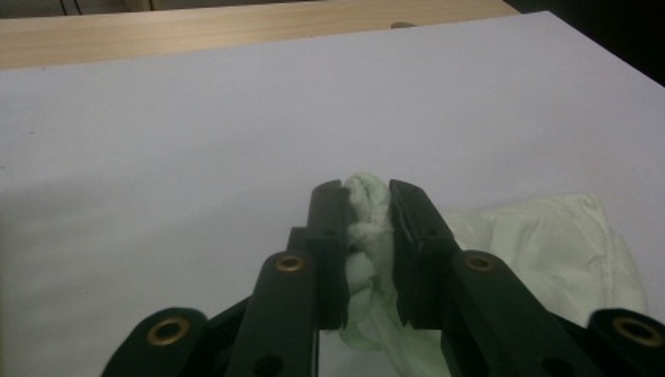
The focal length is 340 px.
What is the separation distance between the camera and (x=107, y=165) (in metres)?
0.187

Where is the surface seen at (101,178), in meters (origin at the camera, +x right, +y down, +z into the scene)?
(-0.125, -0.006, 0.182)

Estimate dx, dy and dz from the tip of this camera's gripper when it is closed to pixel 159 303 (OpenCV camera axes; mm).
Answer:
(-87, 44, 38)

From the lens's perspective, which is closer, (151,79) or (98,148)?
(98,148)

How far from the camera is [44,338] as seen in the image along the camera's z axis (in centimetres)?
13.5

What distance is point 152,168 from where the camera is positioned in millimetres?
192

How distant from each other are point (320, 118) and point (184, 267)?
5.42 inches

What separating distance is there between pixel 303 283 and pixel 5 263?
162 mm

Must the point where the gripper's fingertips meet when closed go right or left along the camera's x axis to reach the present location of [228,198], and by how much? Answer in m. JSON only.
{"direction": "left", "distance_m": 0.069}

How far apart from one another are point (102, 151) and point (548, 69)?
43.1cm

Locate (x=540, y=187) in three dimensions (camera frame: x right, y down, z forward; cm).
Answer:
(15.4, -0.1, 25.1)

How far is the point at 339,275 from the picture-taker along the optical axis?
3.00 inches

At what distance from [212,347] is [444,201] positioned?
0.626 ft

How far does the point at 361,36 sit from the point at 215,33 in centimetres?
13.9

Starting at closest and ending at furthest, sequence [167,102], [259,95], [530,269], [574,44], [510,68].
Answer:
[530,269], [167,102], [259,95], [510,68], [574,44]

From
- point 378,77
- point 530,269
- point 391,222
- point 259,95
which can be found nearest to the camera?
point 391,222

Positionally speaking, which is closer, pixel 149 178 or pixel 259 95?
pixel 149 178

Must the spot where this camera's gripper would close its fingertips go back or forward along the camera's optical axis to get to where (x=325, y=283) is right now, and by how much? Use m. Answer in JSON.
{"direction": "back", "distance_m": 0.037}

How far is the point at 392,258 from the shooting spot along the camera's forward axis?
0.090m

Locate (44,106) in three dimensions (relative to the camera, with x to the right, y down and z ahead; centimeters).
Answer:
(-17.3, -4.9, 20.2)

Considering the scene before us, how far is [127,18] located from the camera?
304mm

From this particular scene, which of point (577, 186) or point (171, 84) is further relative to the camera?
point (577, 186)

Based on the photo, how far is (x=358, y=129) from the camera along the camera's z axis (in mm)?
250

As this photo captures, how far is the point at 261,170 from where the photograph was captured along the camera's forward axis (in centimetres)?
20.8

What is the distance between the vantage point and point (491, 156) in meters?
0.263

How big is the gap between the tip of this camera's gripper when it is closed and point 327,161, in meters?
0.115

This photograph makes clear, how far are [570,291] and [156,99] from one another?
0.892ft
